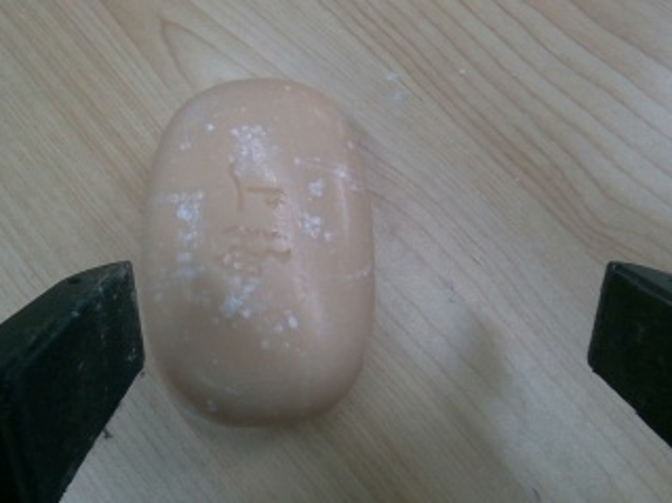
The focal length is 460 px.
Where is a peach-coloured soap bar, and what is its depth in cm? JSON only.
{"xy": [258, 278], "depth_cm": 10.2}
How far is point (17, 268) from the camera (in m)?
0.131
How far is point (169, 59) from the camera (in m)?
0.151
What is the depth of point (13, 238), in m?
0.133
